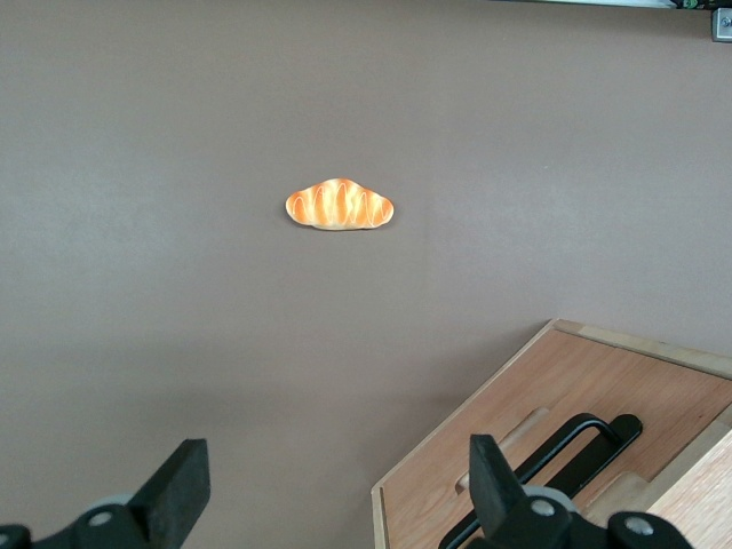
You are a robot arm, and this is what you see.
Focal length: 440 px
So how far away from us is the top drawer at <538, 459> in this picture (meters)?
Answer:
0.324 meters
So how far away from us is the point at <351, 45> in this picture (meters)?
Answer:
0.573 meters
So how far away from us is the point at <206, 205> in this picture (meters)?
Answer:
0.569 meters
